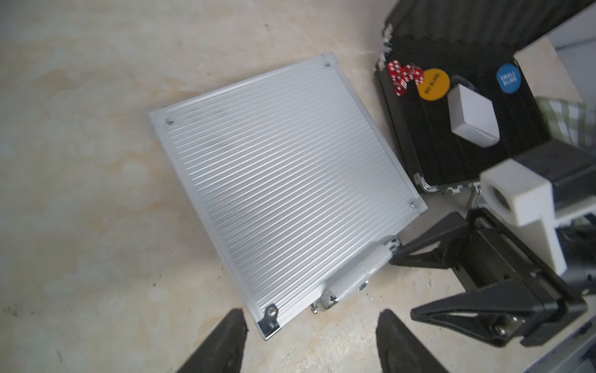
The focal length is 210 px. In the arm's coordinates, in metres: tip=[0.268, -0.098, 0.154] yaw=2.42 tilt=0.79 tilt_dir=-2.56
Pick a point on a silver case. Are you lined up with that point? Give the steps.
Silver case: pixel (283, 180)
Going straight down, the gripper lands at: (280, 293)
Offset right in the image ≈ 0.000 m
Offset up in the image ≈ 0.089 m
Image right, in the arm's axes = (cos(yaw), sin(yaw)) = (cos(2.42), sin(2.42)) = (-0.751, 0.661)
Image up, in the arm's axes = (-sin(yaw), cos(yaw)) = (-0.661, -0.751)
Move = offset right × image right + offset up × image up = 0.000 × (-0.751, 0.661) + 0.089 × (-0.661, -0.751) = (-0.059, -0.067) m
Target = tip + move = (0.268, -0.098) + (-0.059, -0.067) = (0.209, -0.165) m
Distance to move = √((-0.059)² + (-0.067)²) = 0.089 m
Lined up (within 0.02 m)? 0.089 ≥ 0.02, so no
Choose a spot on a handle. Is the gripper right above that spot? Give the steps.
Handle: pixel (358, 274)
Going straight down, the gripper lands at: (280, 293)
Offset right in the image ≈ 0.066 m
Offset up in the image ≈ 0.013 m
Image right, in the arm's axes = (cos(yaw), sin(yaw)) = (cos(2.42), sin(2.42)) = (-0.751, 0.661)
Image up, in the arm's axes = (-sin(yaw), cos(yaw)) = (-0.661, -0.751)
Move = offset right × image right + offset up × image up = 0.066 × (-0.751, 0.661) + 0.013 × (-0.661, -0.751) = (-0.058, 0.034) m
Target = tip + move = (0.268, -0.098) + (-0.058, 0.034) = (0.210, -0.064) m
Distance to move = √((-0.058)² + 0.034²) = 0.067 m
Lined up (within 0.02 m)? 0.067 ≥ 0.02, so no
